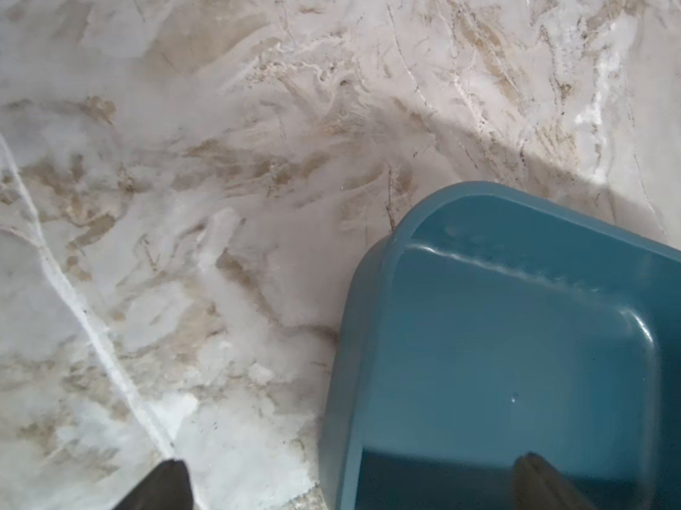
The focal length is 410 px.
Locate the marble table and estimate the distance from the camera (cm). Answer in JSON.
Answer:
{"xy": [88, 53], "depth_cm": 18.1}

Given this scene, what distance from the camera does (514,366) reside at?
0.774 feet

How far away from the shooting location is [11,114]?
0.17m

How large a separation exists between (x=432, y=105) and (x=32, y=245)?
0.676 ft

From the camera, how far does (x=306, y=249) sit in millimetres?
205

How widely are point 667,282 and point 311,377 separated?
20.8 centimetres

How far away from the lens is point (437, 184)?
234 mm

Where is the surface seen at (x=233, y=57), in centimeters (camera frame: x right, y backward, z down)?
(-5.3, -20.2, -9.1)

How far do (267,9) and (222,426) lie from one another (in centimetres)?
19.2

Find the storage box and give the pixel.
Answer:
(346, 371)

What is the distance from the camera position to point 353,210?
8.47 inches

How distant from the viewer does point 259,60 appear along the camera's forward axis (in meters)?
0.21

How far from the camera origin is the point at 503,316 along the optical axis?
0.24m

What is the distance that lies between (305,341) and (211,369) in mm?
44

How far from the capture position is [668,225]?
29.6 cm

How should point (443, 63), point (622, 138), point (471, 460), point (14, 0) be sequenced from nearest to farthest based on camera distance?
point (14, 0) → point (471, 460) → point (443, 63) → point (622, 138)

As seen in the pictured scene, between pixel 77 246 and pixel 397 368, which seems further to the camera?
pixel 397 368

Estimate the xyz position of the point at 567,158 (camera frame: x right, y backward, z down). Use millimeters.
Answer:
(151, -268, -60)

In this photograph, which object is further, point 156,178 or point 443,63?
point 443,63
